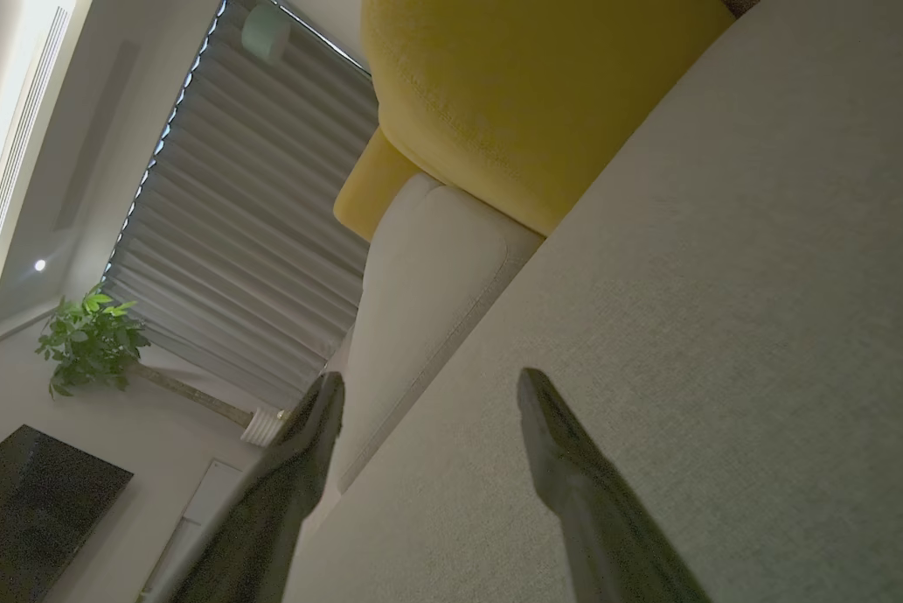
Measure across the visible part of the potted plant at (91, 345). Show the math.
True size ~ 64.7 cm
Opposite edges: (78, 302), (104, 384)
Apparent size = sqrt((104 - 78)**2 + (384 - 302)**2) = 86 px
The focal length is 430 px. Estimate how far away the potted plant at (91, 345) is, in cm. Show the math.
Depth = focal length * true size / apparent size = 430 * 64.7 / 86 = 323.5 cm
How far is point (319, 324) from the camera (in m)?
4.135
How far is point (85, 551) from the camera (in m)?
2.341
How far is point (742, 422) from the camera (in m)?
0.170
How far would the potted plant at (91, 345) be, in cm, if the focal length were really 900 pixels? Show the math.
Depth = focal length * true size / apparent size = 900 * 64.7 / 86 = 677.1 cm
